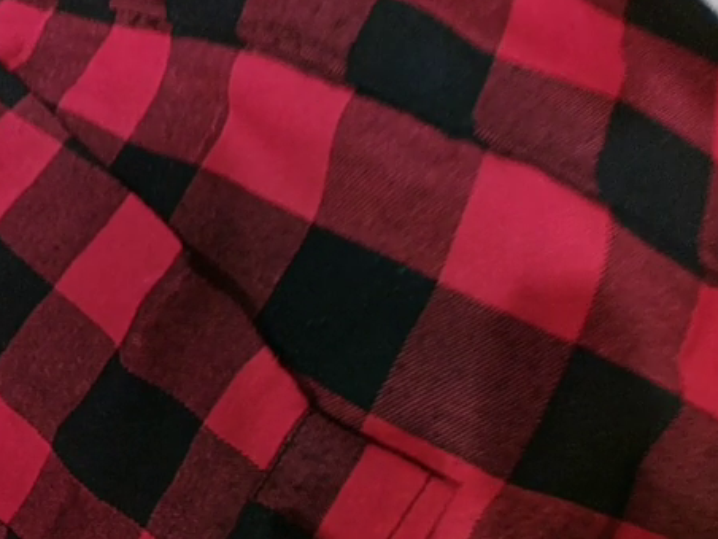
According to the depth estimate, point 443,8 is 149 mm from the camera.
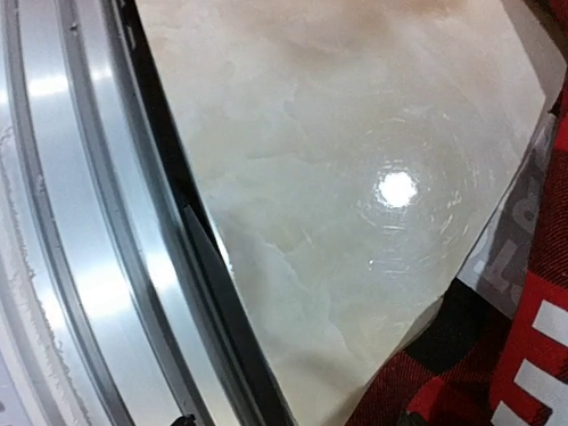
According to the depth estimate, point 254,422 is 115 mm from the camera.
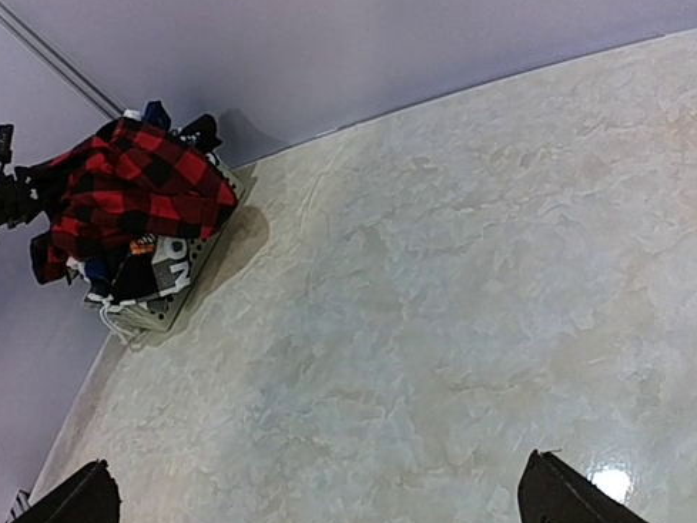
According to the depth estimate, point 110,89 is 819 mm from the camera.
